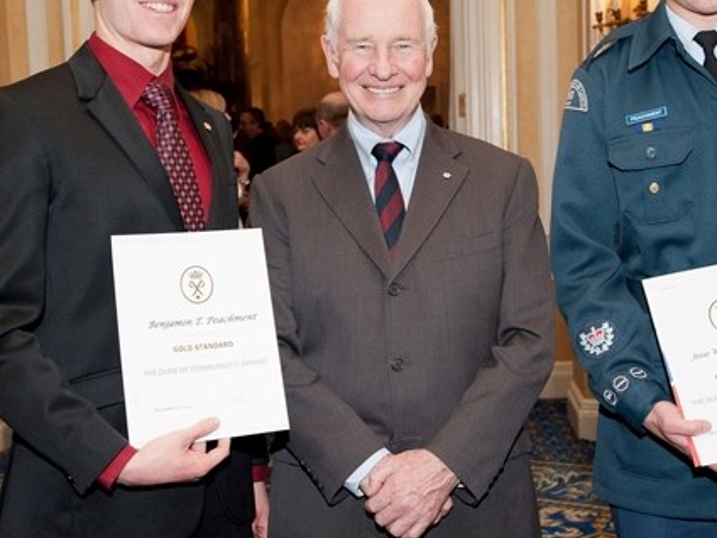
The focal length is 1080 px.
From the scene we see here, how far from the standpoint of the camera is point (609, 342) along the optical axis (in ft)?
5.63

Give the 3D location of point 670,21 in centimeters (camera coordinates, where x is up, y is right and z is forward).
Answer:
(41, 51, 176)

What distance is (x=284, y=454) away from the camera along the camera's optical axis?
179 centimetres

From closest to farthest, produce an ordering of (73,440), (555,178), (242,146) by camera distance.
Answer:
(73,440), (555,178), (242,146)

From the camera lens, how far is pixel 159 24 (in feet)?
5.54

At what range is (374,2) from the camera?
1.76 meters

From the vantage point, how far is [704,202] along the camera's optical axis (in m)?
1.71

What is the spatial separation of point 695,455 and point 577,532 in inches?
101

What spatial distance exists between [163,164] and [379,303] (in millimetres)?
410

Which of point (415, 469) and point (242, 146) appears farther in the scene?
point (242, 146)

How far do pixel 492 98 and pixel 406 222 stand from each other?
4227 mm

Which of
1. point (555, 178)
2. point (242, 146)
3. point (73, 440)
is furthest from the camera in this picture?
point (242, 146)

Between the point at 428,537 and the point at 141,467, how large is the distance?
0.49 m

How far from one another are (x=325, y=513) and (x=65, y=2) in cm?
463

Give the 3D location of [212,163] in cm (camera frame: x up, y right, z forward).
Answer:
(18, -25, 184)

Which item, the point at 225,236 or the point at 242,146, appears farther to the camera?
the point at 242,146

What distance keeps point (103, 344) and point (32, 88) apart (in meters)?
0.41

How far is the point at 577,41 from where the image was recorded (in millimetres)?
5577

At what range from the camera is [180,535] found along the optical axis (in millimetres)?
1674

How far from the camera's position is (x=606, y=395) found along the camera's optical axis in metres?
1.72

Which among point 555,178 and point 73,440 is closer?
point 73,440

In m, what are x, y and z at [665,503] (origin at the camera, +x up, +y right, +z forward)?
(-0.38, 0.49, 1.73)

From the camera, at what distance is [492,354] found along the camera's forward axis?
5.78ft
